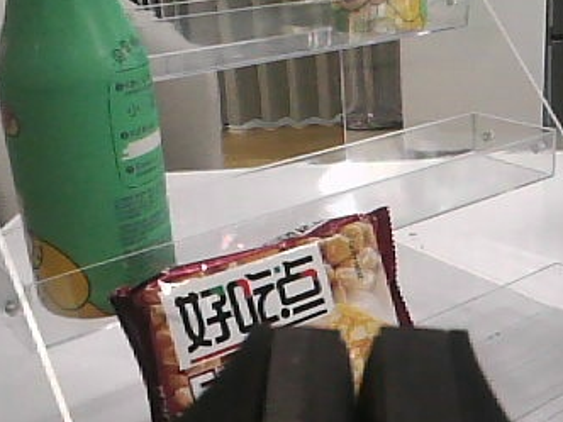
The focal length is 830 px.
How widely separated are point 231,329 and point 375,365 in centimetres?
26.7

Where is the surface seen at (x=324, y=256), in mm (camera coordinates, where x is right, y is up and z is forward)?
(20, -22, 390)

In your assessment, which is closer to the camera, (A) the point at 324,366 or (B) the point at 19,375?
(A) the point at 324,366

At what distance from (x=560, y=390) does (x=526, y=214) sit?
29.2 cm

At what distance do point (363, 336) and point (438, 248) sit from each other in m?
0.303

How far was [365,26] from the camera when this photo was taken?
0.522 m

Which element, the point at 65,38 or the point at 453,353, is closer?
the point at 453,353

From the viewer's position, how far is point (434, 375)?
9.8 cm

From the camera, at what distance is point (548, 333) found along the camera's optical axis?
20.95 inches

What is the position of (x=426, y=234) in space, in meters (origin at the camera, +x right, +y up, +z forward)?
(0.126, -0.021, 0.715)

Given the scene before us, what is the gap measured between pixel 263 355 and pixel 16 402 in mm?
459

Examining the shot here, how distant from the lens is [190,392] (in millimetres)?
354

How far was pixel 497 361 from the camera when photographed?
50.5 centimetres

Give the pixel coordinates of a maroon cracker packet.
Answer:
(272,312)

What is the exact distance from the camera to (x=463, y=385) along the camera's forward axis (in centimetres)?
9.6

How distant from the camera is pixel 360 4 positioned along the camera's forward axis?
20.28 inches

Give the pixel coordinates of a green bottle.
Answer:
(77, 116)

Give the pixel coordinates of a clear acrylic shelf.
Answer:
(328, 194)

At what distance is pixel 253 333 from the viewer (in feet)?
0.363

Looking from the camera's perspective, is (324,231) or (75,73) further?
(324,231)
